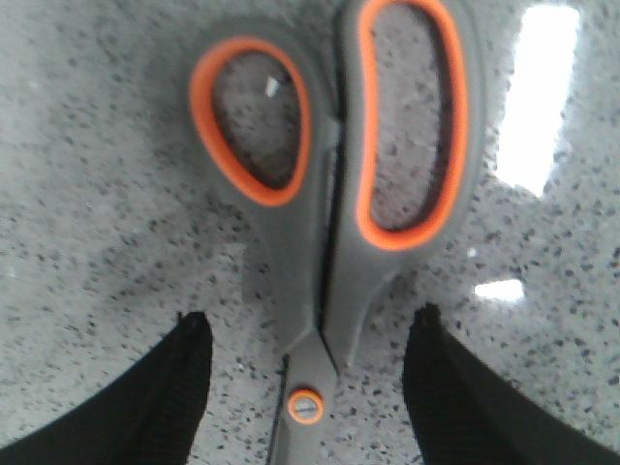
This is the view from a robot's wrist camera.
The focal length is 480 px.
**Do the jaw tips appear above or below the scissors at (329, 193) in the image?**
In the image, the jaw tips are below the scissors at (329, 193).

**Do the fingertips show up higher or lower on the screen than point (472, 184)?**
In the image, the fingertips appear lower than point (472, 184).

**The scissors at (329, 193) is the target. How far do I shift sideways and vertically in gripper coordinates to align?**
To line the gripper up with the scissors at (329, 193) in its own frame, it should move 0.6 cm to the right and 3.2 cm up.

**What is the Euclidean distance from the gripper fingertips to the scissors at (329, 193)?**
Straight-line range from the fingertips to the scissors at (329, 193): 4.1 cm.

